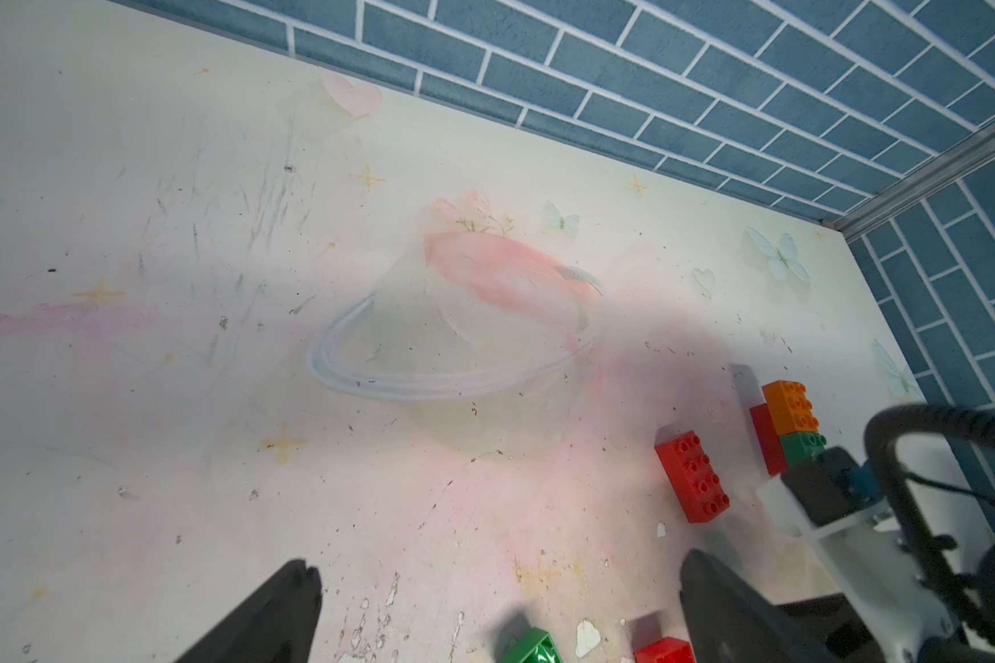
> sideways and vertical correction to aim the gripper at the small yellow cross @ (98, 295)? Use centimetres.
The offset is 23.7 cm to the left and 1.0 cm up.
> left or right to line up w/ the orange brick @ (791, 409)?
Easy: right.
> What's the distance from my viewpoint to the small yellow cross @ (98, 295)? Use centimetres.
It's roughly 22.7 cm from the lens.
> How far does the hand need to go straight ahead to be even with the orange brick @ (791, 409)? Use centimetres.
Still 23.7 cm.
